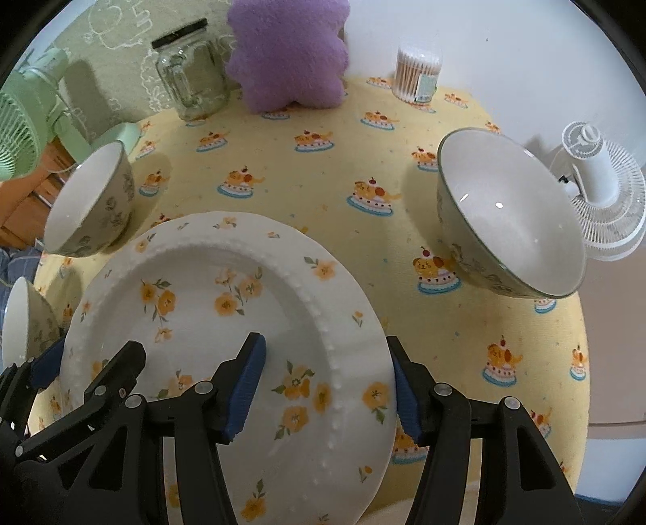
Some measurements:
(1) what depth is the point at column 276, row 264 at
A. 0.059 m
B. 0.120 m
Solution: B
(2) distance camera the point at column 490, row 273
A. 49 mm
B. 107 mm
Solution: B
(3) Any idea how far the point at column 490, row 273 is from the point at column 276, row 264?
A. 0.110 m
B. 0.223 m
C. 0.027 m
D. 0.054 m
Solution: A
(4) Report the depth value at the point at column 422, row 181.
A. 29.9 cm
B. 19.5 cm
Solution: B
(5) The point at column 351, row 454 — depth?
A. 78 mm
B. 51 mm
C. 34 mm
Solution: A
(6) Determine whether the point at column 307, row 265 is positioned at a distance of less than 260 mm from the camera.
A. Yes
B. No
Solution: A
